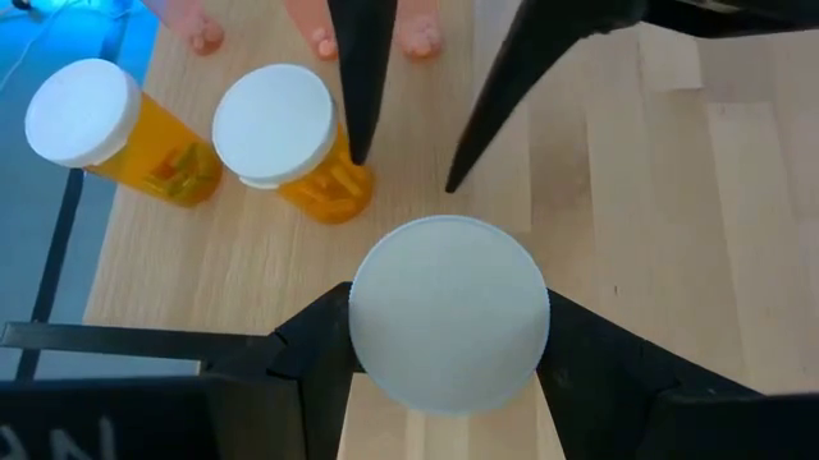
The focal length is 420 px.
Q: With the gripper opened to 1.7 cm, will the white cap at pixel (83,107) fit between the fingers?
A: nope
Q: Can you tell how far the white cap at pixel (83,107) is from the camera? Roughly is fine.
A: about 17 cm
